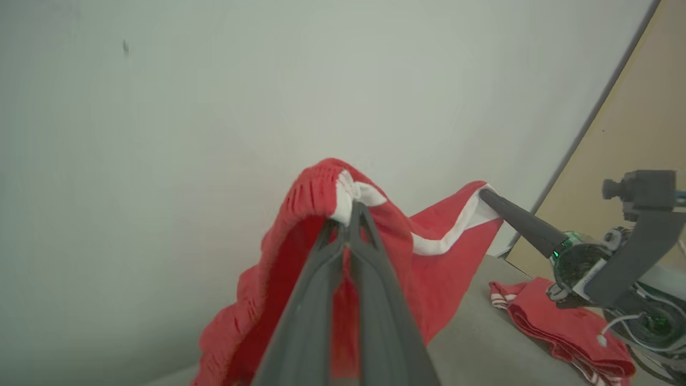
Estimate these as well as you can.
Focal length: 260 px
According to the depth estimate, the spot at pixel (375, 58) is thirty-two centimetres from the camera.
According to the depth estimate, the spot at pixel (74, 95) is eighteen centimetres from the camera.
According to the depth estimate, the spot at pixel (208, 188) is twenty-seven centimetres from the camera.
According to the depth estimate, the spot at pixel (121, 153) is twenty-one centimetres from the camera.
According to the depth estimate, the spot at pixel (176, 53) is twenty-one centimetres from the camera.
